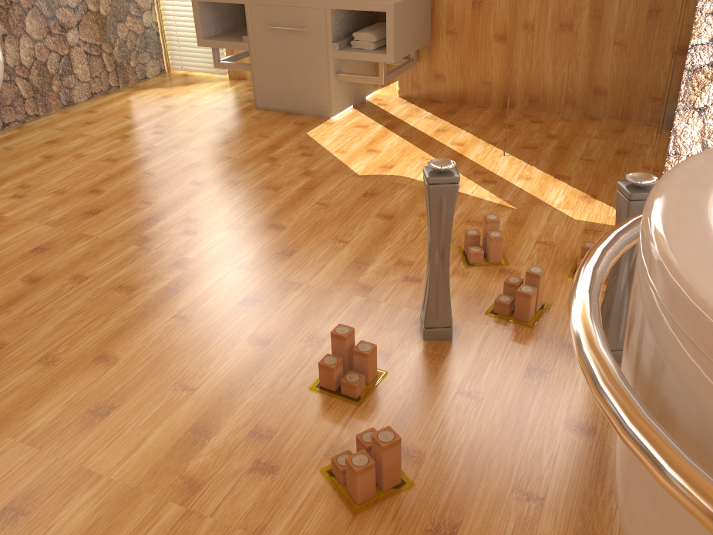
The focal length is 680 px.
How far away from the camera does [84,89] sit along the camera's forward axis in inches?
152

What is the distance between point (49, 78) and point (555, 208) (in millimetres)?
2719

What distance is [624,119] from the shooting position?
3.09 metres

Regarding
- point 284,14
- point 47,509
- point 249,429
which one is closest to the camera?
point 47,509

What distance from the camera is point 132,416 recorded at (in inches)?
62.0

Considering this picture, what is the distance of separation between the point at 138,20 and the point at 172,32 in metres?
0.25

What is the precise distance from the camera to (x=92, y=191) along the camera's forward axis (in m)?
2.74

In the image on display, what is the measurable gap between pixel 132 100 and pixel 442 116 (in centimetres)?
176

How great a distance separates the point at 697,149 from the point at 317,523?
1.64 metres

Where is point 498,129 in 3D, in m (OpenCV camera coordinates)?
(0.68, -0.66, 3.28)

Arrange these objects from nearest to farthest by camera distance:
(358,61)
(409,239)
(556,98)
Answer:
1. (409,239)
2. (556,98)
3. (358,61)

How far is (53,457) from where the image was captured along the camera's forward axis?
1470mm

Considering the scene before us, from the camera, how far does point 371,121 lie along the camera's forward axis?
344 cm

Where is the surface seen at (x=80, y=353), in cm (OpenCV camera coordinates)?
(-72, 22, 179)

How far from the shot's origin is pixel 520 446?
1450 mm

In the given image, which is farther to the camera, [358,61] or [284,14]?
[358,61]

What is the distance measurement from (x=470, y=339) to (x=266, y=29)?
227cm

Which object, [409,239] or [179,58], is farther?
[179,58]

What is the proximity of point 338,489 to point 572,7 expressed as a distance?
86.2 inches

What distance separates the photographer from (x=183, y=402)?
1610 millimetres

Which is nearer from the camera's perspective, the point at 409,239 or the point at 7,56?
the point at 409,239

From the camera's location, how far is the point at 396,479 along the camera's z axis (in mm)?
1359

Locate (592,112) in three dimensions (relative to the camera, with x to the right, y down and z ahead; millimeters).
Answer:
(1039, -684, 2987)
